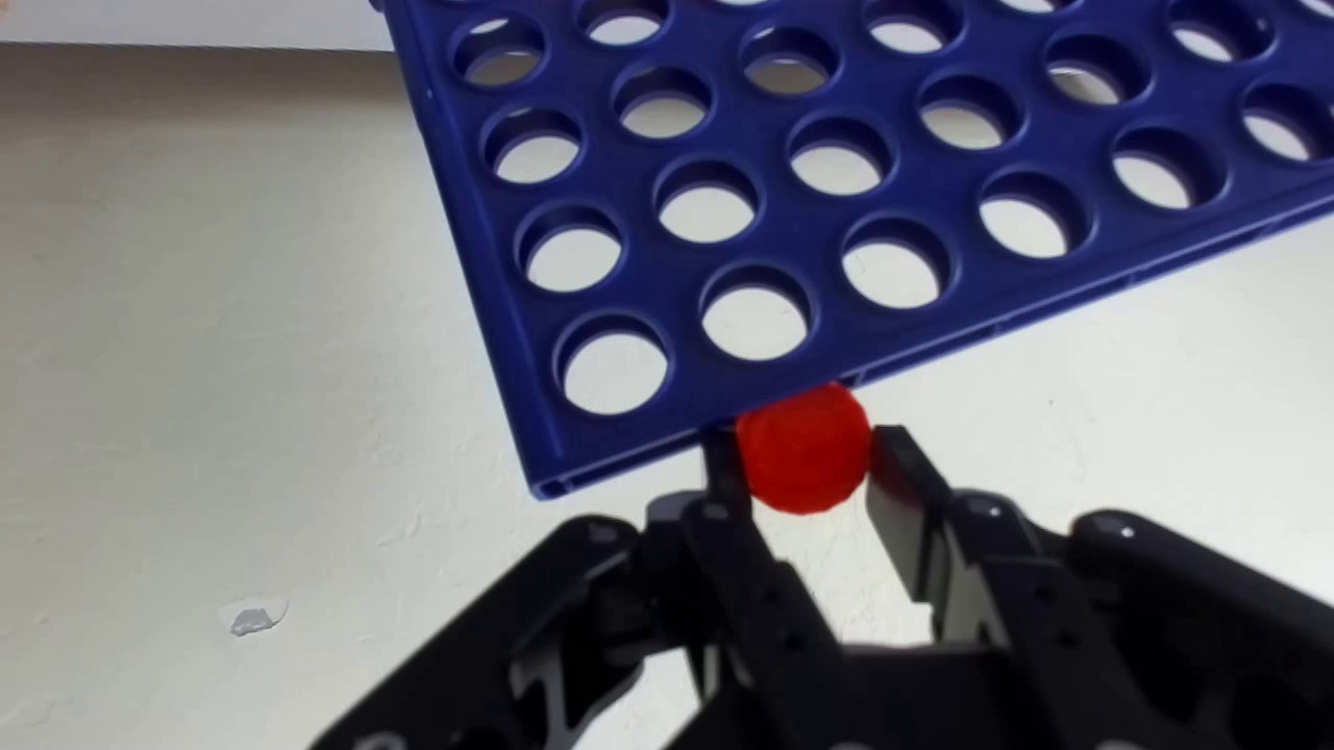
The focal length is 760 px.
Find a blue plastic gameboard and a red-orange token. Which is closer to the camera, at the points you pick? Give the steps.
Blue plastic gameboard: at (1206, 64), depth ≈ 19.1 cm
Red-orange token: at (804, 439), depth ≈ 16.2 cm
Comparison: 16.2 < 19.1
Answer: red-orange token
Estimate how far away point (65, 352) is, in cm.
28.7
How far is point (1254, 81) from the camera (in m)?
0.19
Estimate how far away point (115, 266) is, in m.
0.31
